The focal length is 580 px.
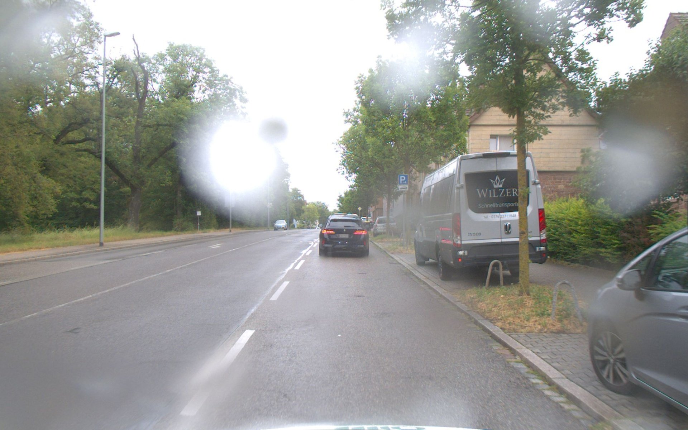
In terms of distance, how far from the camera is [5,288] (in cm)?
1219

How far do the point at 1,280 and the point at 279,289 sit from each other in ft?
24.7

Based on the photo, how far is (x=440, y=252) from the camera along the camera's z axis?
1413cm

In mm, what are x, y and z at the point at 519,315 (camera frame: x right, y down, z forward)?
(2431, 1423, 8276)

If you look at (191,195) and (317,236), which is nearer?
(317,236)

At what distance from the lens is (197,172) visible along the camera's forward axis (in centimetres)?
6064

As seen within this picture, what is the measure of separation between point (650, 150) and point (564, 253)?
5221 mm

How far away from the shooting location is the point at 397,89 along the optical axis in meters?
24.7

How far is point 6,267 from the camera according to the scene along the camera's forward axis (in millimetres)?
18481

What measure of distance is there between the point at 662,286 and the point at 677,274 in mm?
157

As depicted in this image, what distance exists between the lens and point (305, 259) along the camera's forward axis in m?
20.2

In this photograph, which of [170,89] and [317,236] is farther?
[170,89]

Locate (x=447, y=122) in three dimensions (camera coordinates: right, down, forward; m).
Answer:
(4.37, -3.78, 25.74)

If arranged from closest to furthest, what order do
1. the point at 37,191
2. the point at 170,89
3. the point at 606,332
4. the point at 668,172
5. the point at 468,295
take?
the point at 606,332, the point at 468,295, the point at 668,172, the point at 37,191, the point at 170,89

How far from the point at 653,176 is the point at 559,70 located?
3.84 m

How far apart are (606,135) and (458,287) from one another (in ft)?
15.9

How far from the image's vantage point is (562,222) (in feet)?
51.9

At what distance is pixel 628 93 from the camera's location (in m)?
12.2

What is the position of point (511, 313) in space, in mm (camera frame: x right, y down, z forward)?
(2369, 1414, 8442)

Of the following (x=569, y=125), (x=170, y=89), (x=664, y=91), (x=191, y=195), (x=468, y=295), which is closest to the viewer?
(x=468, y=295)

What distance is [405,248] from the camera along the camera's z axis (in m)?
24.5

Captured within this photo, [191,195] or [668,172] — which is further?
[191,195]

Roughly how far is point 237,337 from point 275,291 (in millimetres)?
4392
